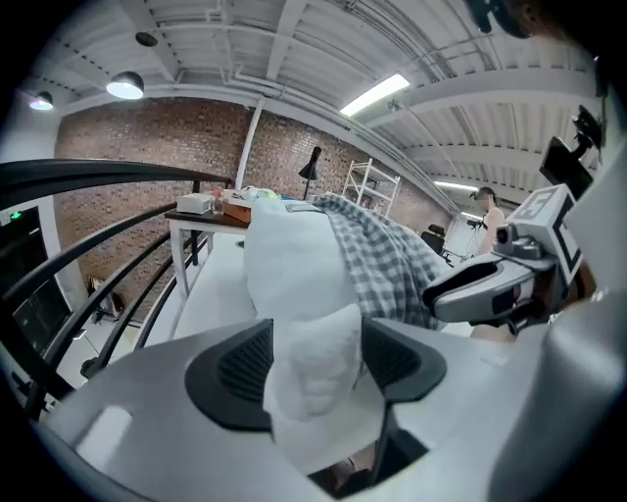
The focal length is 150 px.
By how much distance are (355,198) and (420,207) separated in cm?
287.6

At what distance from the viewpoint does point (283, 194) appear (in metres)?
2.795

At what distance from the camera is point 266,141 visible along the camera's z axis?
230.7 cm

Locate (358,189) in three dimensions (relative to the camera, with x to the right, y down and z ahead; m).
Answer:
(0.824, -1.180, 2.857)

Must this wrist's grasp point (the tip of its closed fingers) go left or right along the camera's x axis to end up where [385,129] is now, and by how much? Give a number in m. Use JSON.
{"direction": "right", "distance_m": 1.500}

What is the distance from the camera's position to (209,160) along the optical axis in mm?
2061

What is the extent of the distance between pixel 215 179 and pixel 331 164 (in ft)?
7.571

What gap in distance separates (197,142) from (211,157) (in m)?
0.393

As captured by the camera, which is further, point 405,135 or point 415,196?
point 415,196

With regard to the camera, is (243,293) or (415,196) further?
(415,196)

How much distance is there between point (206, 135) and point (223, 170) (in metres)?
0.731

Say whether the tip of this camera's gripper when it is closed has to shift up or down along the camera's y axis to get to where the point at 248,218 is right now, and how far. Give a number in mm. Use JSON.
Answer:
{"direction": "up", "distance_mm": 208}

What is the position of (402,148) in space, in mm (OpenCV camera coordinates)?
(2223, -2609, 3170)

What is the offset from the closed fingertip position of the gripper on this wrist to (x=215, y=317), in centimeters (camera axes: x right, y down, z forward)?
(-16.2, 5.2, 7.6)

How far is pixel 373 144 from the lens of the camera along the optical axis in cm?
300.6

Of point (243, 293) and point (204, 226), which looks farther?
point (204, 226)

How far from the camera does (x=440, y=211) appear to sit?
494.7cm

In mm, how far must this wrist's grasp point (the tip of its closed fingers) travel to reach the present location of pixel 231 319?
171

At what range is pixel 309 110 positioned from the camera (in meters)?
2.277

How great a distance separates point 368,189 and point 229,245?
9.410 ft

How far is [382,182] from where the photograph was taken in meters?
3.521

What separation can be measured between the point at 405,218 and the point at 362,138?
8.988 feet

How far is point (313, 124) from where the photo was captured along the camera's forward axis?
243.0 cm

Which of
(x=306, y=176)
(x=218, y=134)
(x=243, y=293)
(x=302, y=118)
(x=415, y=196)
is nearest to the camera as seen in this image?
(x=243, y=293)

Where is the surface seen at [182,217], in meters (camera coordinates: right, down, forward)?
(-0.663, -0.150, 0.575)

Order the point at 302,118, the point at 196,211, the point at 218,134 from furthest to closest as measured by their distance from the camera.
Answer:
1. the point at 302,118
2. the point at 218,134
3. the point at 196,211

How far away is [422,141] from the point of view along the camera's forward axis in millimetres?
2481
